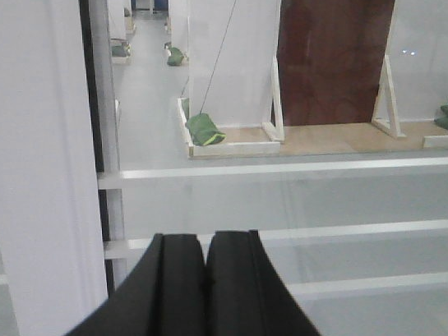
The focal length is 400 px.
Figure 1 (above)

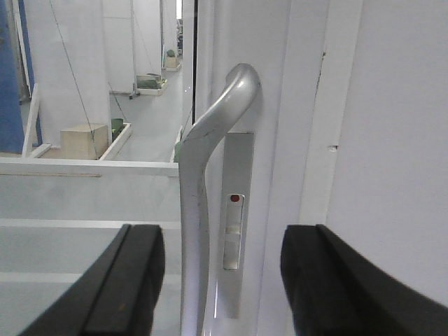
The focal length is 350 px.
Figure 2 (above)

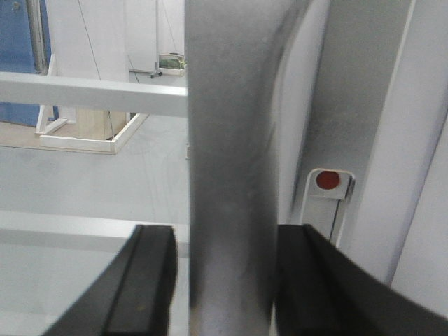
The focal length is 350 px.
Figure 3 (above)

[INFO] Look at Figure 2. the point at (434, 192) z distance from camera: 14.6 inches
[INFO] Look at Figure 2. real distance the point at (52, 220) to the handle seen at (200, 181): 7.2 inches
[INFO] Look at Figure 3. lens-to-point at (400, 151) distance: 9.0 inches
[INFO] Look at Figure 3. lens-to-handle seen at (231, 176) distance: 3.2 inches
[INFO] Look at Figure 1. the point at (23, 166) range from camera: 11.5 inches
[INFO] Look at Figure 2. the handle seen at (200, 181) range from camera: 11.1 inches
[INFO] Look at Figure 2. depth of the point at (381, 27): 11.9 inches
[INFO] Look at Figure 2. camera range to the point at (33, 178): 13.7 inches
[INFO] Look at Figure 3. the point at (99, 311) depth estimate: 2.8 inches
